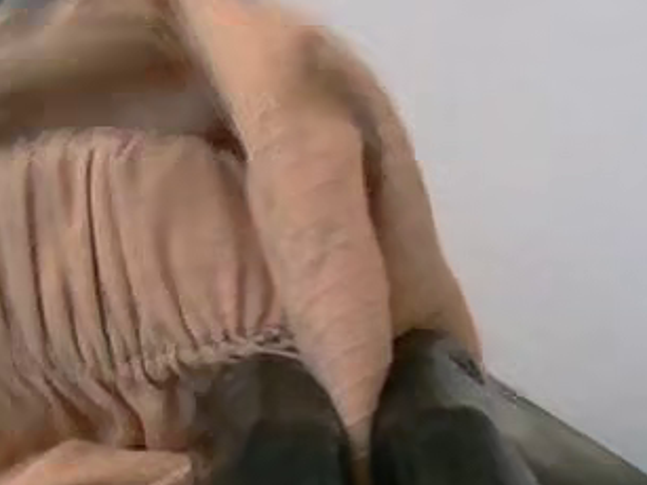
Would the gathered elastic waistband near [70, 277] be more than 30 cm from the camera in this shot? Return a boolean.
False
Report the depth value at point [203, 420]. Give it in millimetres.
97 mm
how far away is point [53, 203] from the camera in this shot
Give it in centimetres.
10.8 cm
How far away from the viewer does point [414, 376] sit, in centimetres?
7.9 cm
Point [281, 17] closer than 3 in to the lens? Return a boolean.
False
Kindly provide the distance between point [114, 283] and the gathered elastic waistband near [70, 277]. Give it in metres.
0.007 m
